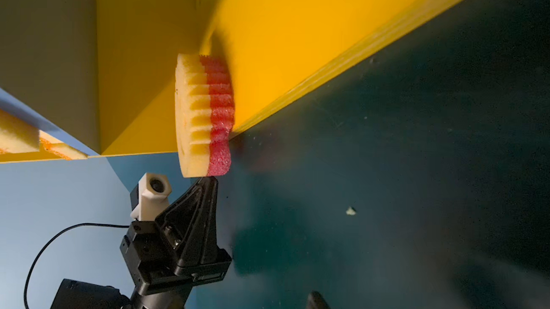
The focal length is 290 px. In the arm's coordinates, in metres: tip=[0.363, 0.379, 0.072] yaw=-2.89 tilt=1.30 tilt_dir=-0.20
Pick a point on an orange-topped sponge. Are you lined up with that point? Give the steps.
Orange-topped sponge: at (204, 99)
Going straight down, the gripper lands at: (379, 280)
Gap right in the picture ~ -0.141 m
Gap up in the picture ~ 0.082 m
Picture right, in the arm's axes = (cos(yaw), sin(yaw)) = (cos(-2.89), sin(-2.89)) = (-0.969, -0.249)
Picture up, in the arm's axes = (-sin(yaw), cos(yaw)) = (0.249, -0.969)
Move = gap right * picture right + gap up * picture up = -0.141 * (-0.969, -0.249) + 0.082 * (0.249, -0.969) = (0.157, -0.044) m
Target = tip + move = (0.363, 0.379) + (0.157, -0.044) = (0.520, 0.335) m
Length of the move = sqrt(0.157**2 + (-0.044)**2) = 0.163 m
Lined up (within 0.02 m)? 0.163 >= 0.02, so no
